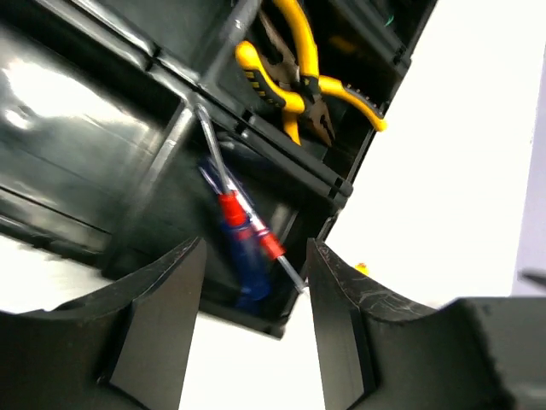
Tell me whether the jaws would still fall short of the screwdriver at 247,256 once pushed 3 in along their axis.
No
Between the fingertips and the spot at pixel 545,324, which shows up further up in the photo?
The fingertips
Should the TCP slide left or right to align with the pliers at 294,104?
right
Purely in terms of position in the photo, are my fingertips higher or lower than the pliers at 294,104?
Lower
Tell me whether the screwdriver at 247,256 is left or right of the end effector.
left
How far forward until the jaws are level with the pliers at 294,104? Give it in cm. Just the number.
13.6
